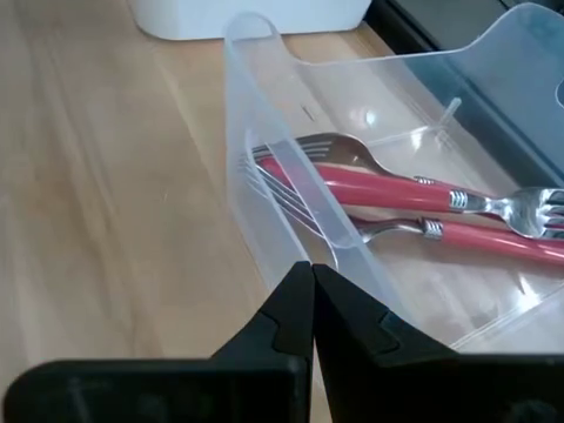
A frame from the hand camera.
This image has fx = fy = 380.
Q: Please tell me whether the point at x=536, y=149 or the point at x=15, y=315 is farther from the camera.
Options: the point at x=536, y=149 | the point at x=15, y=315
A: the point at x=536, y=149
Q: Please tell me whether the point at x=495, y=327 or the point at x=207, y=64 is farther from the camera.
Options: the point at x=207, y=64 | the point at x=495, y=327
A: the point at x=207, y=64
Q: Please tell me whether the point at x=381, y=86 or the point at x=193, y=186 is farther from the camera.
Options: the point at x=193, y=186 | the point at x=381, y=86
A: the point at x=381, y=86
